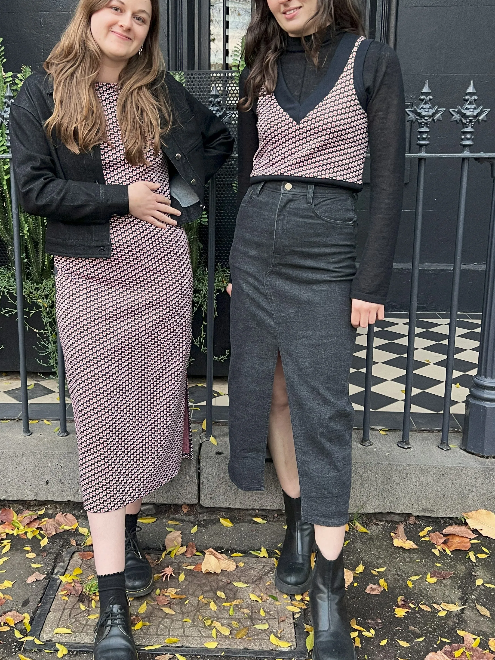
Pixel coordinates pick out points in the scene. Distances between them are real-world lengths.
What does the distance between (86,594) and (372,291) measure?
1.41 m

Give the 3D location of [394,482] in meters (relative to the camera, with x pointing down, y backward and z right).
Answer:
(0.61, -2.72, 0.59)

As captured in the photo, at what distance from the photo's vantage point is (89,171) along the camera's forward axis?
1.92 m

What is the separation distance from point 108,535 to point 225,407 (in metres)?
1.26

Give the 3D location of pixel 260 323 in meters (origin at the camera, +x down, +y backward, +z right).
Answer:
(-0.02, -2.04, 0.04)

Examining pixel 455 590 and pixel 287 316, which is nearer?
pixel 287 316

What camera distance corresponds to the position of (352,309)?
1.94 m

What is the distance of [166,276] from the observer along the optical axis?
206cm

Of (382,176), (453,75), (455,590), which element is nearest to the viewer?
(382,176)

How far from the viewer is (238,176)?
2238mm

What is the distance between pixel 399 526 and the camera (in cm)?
271

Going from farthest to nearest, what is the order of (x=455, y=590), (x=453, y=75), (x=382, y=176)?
1. (x=453, y=75)
2. (x=455, y=590)
3. (x=382, y=176)

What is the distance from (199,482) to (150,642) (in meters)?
0.76

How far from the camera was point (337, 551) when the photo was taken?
2.06m

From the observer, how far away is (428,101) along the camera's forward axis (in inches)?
92.9

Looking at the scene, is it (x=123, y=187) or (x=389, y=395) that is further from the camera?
(x=389, y=395)

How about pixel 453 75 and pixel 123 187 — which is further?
pixel 453 75

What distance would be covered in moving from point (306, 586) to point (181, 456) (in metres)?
0.61

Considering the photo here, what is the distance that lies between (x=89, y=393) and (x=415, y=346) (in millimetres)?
2987

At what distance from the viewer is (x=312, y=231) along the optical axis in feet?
6.24

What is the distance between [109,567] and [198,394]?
4.97ft

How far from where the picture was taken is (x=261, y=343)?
2058 mm

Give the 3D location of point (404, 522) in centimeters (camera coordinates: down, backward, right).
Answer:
(78, -275, 63)
